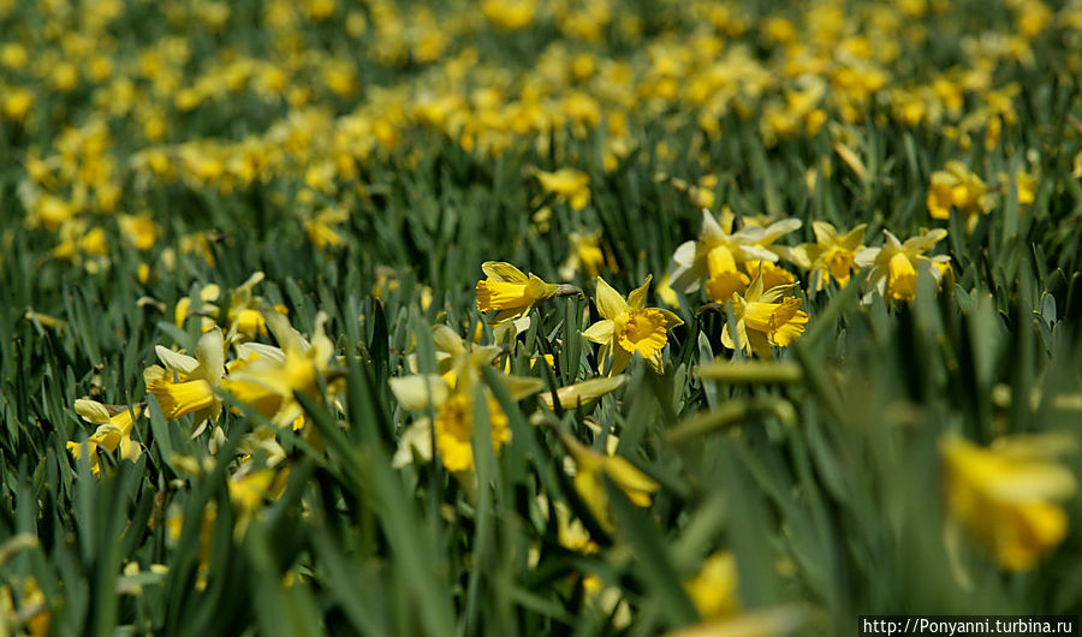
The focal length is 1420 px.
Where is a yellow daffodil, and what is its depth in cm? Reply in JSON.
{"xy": [452, 416], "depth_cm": 69.4}
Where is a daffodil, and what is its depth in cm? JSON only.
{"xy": [1009, 495], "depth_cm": 51.2}
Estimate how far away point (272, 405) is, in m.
0.718
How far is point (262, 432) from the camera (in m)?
0.722
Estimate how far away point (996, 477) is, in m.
0.517
